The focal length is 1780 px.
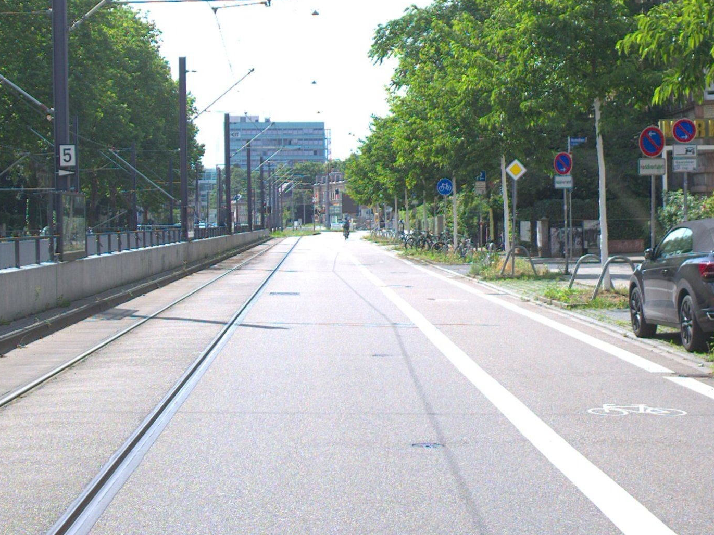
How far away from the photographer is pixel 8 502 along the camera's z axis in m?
9.73

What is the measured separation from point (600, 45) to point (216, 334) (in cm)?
1145

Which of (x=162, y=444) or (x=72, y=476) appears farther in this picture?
(x=162, y=444)

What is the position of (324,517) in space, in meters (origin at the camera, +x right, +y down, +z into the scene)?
(-0.17, 1.30, 9.34)

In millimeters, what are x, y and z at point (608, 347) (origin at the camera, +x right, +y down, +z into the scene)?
(3103, 976, 22076)

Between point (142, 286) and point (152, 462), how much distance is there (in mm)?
26696

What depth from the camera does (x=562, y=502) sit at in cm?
989

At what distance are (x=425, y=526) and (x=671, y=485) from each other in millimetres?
2165

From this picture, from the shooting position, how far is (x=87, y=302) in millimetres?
29594

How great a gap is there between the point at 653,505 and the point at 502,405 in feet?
17.9

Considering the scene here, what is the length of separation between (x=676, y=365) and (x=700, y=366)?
0.94 feet

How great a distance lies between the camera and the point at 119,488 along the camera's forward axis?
1052cm

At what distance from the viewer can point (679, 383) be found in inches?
685

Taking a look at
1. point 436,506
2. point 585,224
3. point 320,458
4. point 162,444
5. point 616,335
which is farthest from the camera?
point 585,224

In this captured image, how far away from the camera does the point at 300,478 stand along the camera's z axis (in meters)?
10.8

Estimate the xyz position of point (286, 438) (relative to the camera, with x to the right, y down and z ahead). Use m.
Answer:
(-0.50, 1.21, 12.75)

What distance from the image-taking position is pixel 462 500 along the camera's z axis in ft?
32.4

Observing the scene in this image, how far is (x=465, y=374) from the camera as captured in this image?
18.2 metres

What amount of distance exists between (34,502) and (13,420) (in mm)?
4191

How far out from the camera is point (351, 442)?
1258 cm

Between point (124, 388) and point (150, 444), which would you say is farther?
point (124, 388)

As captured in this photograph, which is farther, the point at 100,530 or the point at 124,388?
the point at 124,388

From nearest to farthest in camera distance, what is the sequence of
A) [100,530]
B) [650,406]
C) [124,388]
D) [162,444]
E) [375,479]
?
[100,530], [375,479], [162,444], [650,406], [124,388]
